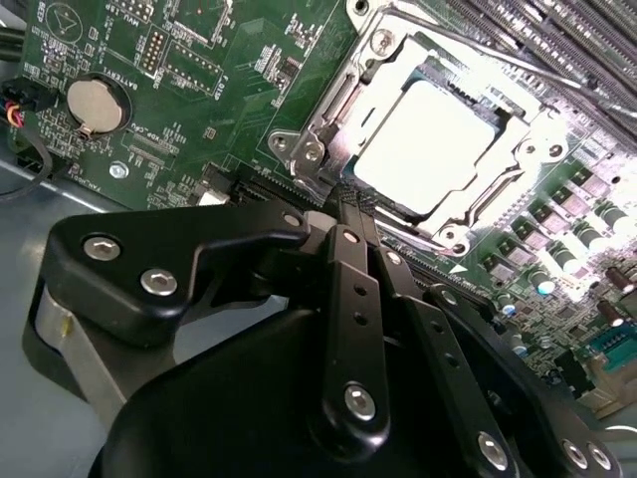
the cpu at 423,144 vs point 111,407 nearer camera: point 111,407
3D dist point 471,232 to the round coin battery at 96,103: 16.2 cm
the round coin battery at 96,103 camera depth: 14.5 cm
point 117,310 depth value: 6.7 cm
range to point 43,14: 13.5 cm
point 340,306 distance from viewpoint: 8.3 cm
